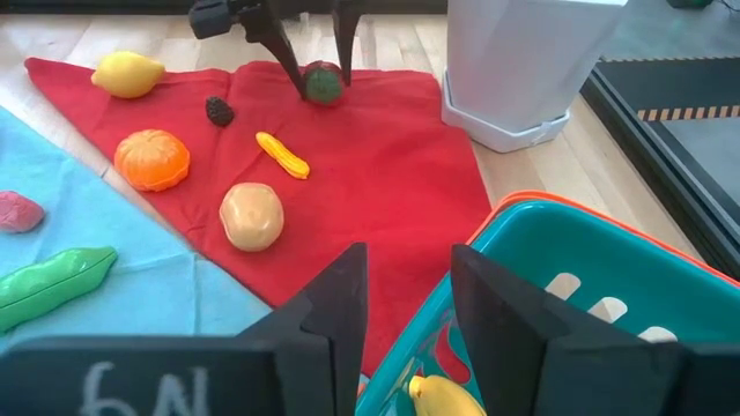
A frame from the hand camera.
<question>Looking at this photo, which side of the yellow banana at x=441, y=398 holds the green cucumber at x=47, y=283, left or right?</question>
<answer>Left</answer>
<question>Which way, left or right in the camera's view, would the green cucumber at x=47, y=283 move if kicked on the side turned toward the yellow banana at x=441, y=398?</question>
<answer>Left</answer>
